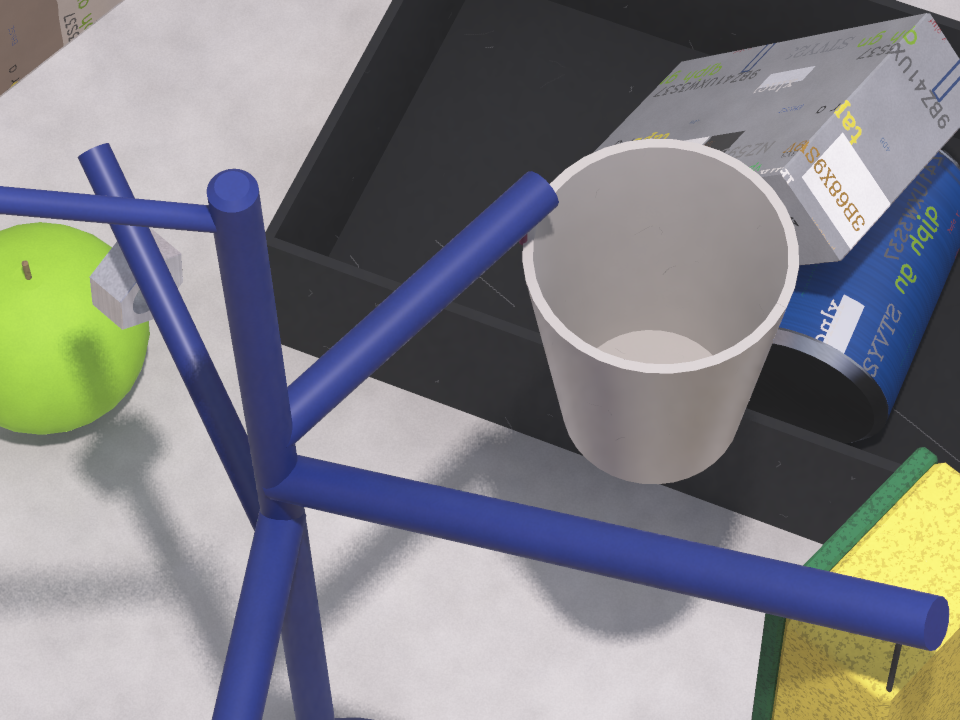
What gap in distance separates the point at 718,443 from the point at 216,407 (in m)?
0.150

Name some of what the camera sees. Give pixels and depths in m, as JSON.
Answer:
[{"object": "cup", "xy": [659, 295], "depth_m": 0.989}]

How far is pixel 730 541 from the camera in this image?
1249mm

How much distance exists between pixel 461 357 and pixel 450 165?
122 millimetres

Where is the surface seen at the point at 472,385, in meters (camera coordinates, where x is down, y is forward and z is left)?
(0.010, 1.258, 0.003)

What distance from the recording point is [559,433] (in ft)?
4.139

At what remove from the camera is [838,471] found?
3.920 feet

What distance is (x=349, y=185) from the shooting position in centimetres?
130.7

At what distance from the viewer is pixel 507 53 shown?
1362 millimetres

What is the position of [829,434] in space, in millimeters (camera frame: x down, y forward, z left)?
(29, 1250, -135)

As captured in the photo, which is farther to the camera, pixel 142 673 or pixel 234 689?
pixel 142 673

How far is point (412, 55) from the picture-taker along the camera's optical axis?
132.9 cm

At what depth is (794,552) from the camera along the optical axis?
1.246 meters

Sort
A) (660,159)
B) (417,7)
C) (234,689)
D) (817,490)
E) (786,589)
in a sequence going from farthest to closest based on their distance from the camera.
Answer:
(417,7) → (817,490) → (660,159) → (234,689) → (786,589)

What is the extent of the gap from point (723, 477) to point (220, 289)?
8.82 inches

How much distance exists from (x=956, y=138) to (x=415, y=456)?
0.870 feet

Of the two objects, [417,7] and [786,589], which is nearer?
[786,589]

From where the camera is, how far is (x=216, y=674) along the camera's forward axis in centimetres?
122.5
